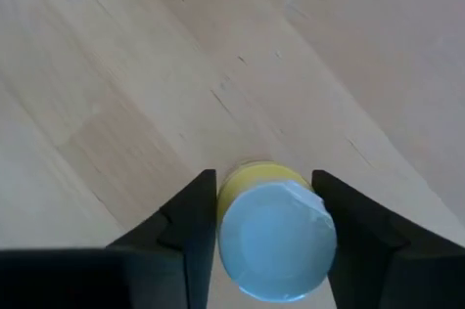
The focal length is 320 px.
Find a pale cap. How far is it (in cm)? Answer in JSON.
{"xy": [277, 242], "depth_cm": 6.9}
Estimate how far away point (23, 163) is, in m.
0.167
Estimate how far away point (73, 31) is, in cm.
17.2
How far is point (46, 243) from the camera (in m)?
0.165
